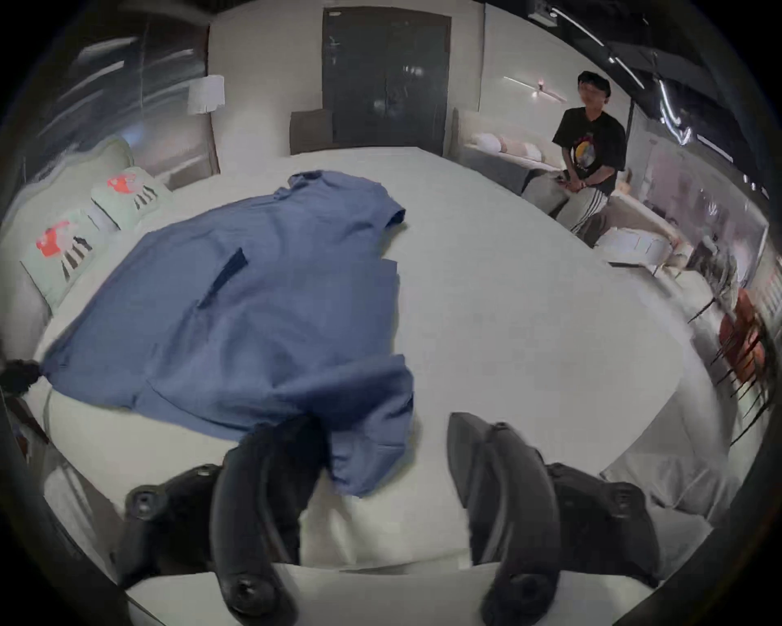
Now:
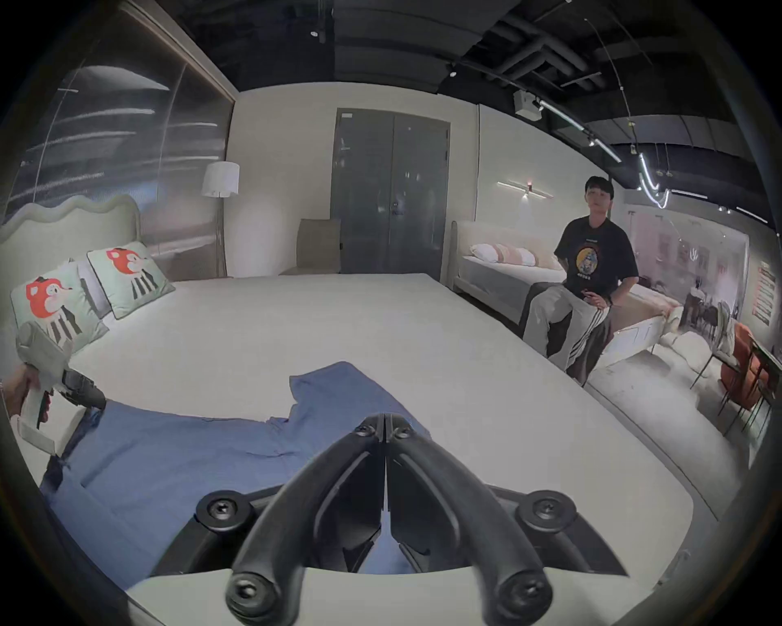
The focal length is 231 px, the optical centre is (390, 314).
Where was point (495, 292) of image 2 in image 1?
[495, 178]
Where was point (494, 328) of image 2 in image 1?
[470, 174]
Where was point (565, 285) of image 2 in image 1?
[563, 175]
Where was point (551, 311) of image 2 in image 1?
[547, 195]
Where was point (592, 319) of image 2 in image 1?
[588, 208]
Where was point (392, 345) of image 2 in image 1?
[365, 175]
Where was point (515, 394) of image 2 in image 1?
[472, 200]
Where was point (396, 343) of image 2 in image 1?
[369, 174]
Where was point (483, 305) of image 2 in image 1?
hidden
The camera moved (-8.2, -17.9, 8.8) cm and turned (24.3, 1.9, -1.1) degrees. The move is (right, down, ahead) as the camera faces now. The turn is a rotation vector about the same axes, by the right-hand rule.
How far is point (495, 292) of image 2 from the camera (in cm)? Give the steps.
Match in image 1: (495, 178)
Lens distortion: too large to triangulate
Estimated depth ≈ 203.0 cm
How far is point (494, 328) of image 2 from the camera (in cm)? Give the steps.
Match in image 1: (470, 174)
Lens distortion: too large to triangulate
Estimated depth ≈ 64.4 cm
